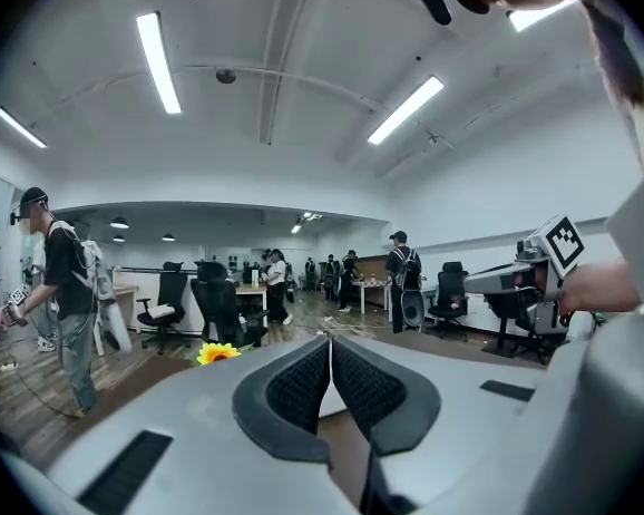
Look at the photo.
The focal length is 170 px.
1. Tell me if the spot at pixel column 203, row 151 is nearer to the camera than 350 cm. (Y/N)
Y.
